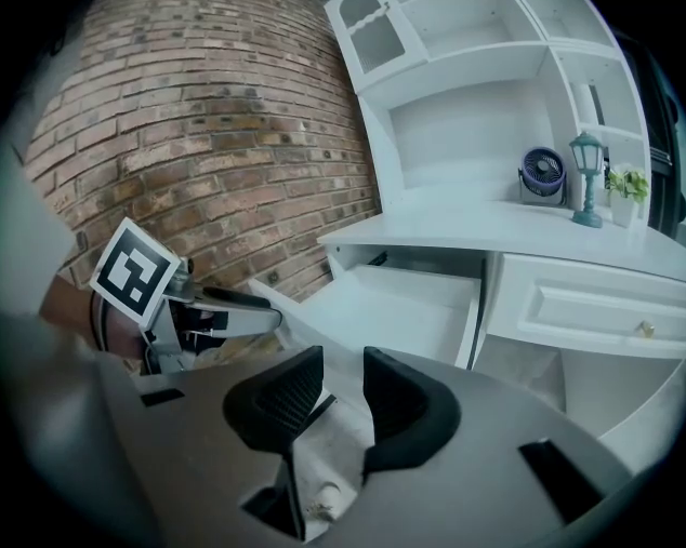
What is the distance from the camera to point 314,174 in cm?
53.0

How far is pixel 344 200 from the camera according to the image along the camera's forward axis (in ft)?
2.15

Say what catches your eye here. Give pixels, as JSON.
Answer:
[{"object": "closed drawer", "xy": [602, 311]}]

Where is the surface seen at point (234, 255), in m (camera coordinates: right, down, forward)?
(-0.288, -0.047, 0.388)

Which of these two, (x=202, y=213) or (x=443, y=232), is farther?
(x=202, y=213)

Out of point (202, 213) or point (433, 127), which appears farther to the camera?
point (433, 127)

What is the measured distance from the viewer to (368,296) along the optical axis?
448 millimetres

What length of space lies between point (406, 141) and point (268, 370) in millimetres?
1030

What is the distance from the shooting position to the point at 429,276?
0.35 metres

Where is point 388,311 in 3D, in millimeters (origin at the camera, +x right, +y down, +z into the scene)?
(106, 88, 367)

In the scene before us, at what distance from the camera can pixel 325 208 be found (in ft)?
1.93

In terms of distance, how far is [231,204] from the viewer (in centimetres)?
35.9

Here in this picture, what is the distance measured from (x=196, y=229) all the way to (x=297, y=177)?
34.0cm

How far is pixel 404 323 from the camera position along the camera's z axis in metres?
0.31

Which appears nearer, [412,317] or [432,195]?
[412,317]

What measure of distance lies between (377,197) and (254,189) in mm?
633

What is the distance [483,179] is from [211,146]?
3.329ft

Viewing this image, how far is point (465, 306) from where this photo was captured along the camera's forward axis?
29.6 cm
